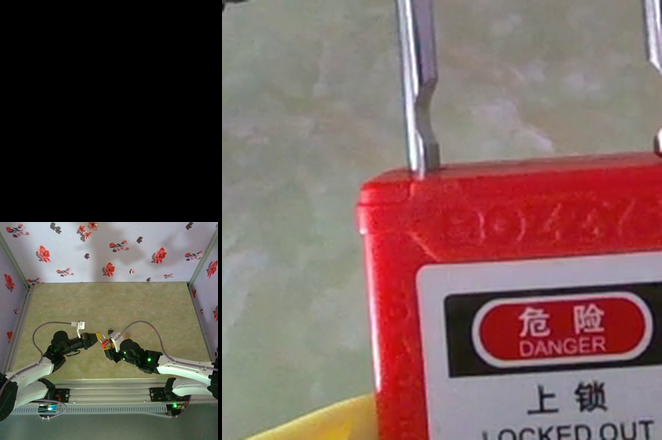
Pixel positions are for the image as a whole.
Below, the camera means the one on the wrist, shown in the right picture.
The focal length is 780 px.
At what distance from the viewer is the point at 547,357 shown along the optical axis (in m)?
0.076

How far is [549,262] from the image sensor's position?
7.5cm

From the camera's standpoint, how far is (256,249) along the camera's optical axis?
321 millimetres

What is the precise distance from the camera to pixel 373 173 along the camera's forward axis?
0.320m

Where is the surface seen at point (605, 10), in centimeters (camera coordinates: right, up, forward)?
(7.0, 9.0, 32.3)

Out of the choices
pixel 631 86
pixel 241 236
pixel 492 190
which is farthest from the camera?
pixel 241 236

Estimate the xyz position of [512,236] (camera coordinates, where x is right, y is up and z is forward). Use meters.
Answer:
(0.007, -0.002, 0.076)

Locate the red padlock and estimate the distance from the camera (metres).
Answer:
(560, 383), 0.076 metres

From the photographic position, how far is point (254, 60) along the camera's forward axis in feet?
1.217

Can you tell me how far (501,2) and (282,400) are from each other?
18.5cm

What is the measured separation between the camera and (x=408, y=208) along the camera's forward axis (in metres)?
0.078

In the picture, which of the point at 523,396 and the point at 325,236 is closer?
the point at 523,396

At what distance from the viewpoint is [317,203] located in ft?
1.055

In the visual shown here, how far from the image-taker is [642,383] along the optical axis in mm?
75

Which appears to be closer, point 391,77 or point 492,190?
point 492,190

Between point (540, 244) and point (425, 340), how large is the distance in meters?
0.015

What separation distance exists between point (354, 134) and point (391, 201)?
259mm
